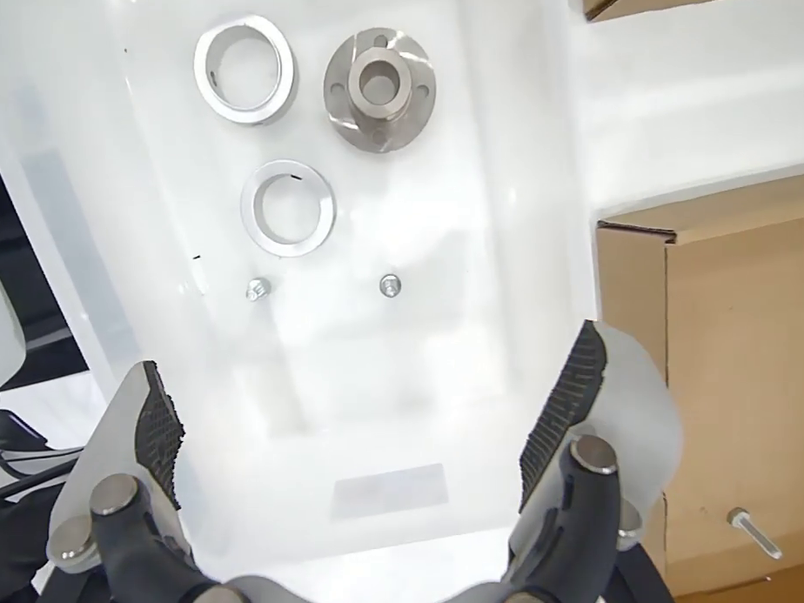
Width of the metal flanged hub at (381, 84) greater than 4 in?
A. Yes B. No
B. No
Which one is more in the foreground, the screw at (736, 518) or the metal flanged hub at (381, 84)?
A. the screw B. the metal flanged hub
B. the metal flanged hub
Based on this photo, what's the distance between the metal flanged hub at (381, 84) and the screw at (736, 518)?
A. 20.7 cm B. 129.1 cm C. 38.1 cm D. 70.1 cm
C. 38.1 cm
